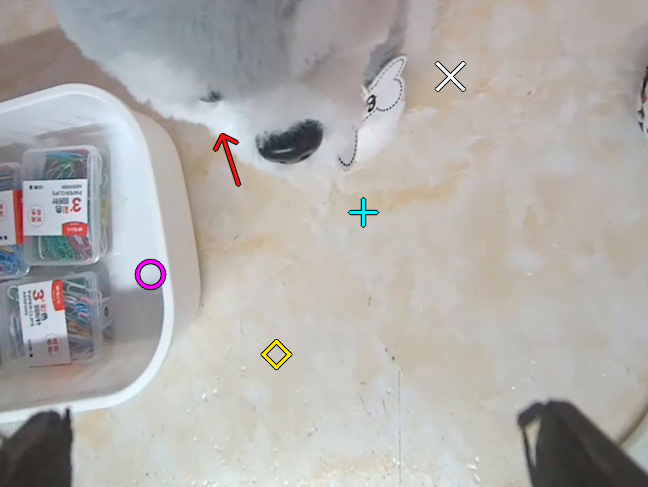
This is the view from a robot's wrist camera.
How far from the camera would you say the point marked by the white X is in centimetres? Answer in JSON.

{"value_cm": 32.2}

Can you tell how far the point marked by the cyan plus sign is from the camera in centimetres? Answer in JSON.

{"value_cm": 34.1}

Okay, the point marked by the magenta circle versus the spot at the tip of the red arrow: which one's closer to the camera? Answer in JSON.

{"value": "spot at the tip of the red arrow"}

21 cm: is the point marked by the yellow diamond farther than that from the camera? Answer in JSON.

{"value": true}

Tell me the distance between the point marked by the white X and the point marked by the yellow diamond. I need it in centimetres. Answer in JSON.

{"value_cm": 18.9}

